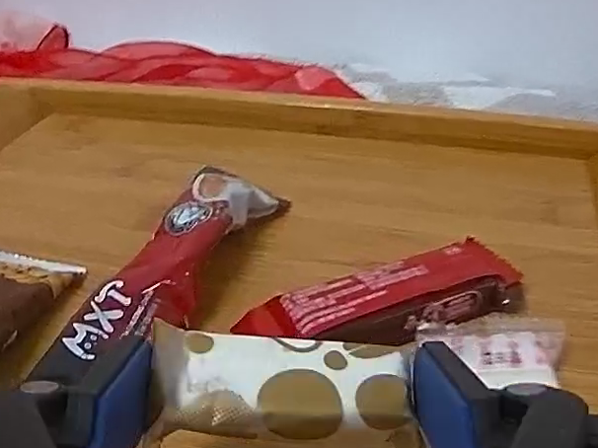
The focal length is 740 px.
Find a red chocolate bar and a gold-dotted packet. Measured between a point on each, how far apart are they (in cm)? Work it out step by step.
Red chocolate bar: pixel (219, 202), depth ≈ 26.2 cm
Gold-dotted packet: pixel (230, 385), depth ≈ 13.2 cm
Offset in the image plane ≈ 3.2 cm
Depth offset = 26.2 - 13.2 = 13.0 cm
Distance = √(offset in the image plane² + depth offset²) = √(3.2² + 13.0²) = 13.4 cm
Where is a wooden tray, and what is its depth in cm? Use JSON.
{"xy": [48, 167], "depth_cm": 34.6}
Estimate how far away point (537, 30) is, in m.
0.53
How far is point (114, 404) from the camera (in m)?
0.11
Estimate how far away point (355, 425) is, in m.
0.13
